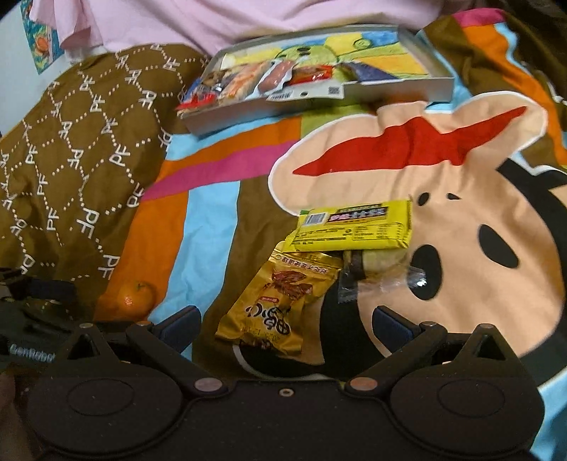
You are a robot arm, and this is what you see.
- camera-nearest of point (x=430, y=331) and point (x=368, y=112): Point (x=430, y=331).
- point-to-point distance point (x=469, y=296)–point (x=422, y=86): 0.237 metres.
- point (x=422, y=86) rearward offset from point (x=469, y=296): 0.089 metres.
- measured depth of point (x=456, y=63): 0.235 metres.
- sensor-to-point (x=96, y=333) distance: 0.070 metres.
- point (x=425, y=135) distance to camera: 0.220 metres.
